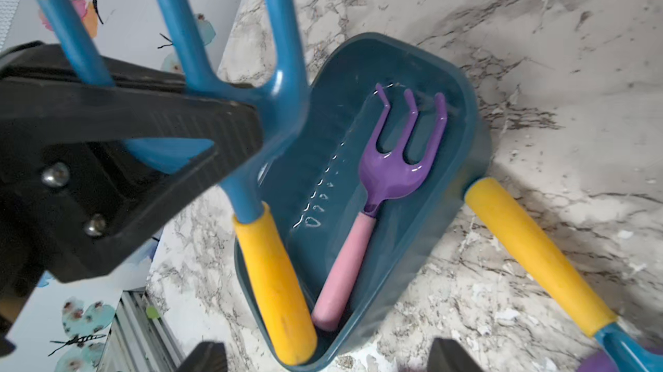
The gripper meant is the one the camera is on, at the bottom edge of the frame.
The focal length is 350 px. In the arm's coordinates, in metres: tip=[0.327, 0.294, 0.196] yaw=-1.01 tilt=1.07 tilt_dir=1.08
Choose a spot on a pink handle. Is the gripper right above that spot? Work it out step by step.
Pink handle: pixel (343, 274)
Going straight down, the gripper lands at: (518, 344)
Gap right in the image ≈ -0.115 m
Gap up in the image ≈ 0.046 m
Image right, in the arm's axes = (cos(yaw), sin(yaw)) = (cos(-1.01), sin(-1.01)) = (0.532, -0.847)
Image up, in the arm's axes = (-sin(yaw), cos(yaw)) = (0.847, 0.532)
Move = gap right * image right + gap up * image up = -0.115 * (0.532, -0.847) + 0.046 * (0.847, 0.532) = (-0.022, 0.122) m
Target = tip + move = (0.327, 0.294) + (-0.022, 0.122) = (0.305, 0.416) m
Length of the move = sqrt((-0.022)^2 + 0.122^2) = 0.124 m
Lined up (within 0.02 m)? 0.124 >= 0.02, so no
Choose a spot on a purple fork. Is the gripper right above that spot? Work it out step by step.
Purple fork: pixel (392, 178)
Going straight down, the gripper lands at: (518, 344)
Gap right in the image ≈ -0.066 m
Gap up in the image ≈ 0.116 m
Image right, in the arm's axes = (cos(yaw), sin(yaw)) = (cos(-1.01), sin(-1.01)) = (0.532, -0.847)
Image up, in the arm's axes = (-sin(yaw), cos(yaw)) = (0.847, 0.532)
Move = gap right * image right + gap up * image up = -0.066 * (0.532, -0.847) + 0.116 * (0.847, 0.532) = (0.063, 0.118) m
Target = tip + move = (0.327, 0.294) + (0.063, 0.118) = (0.390, 0.412) m
Length of the move = sqrt(0.063^2 + 0.118^2) = 0.134 m
Lined up (within 0.02 m)? 0.134 >= 0.02, so no
